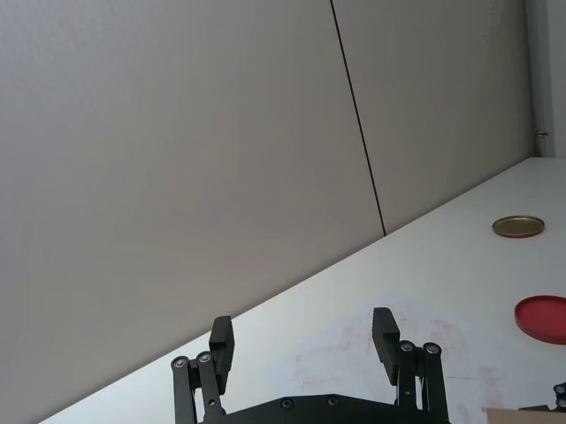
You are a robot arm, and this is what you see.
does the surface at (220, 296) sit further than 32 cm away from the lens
Yes.
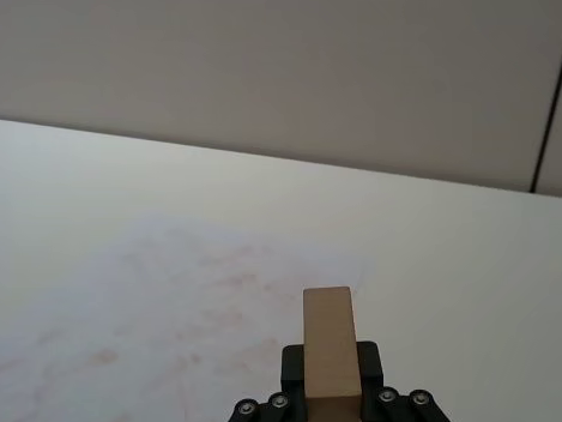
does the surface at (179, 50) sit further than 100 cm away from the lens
No.
